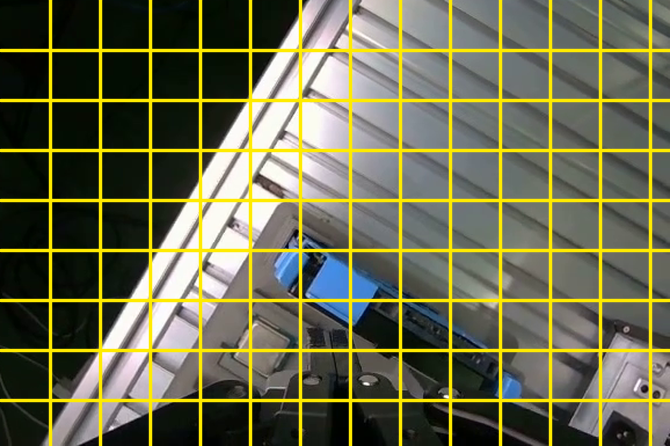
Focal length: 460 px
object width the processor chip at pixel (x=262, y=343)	3.4 cm
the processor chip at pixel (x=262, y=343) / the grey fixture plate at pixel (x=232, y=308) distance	3.4 cm
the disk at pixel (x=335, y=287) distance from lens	20.1 cm
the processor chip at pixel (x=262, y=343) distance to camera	33.6 cm
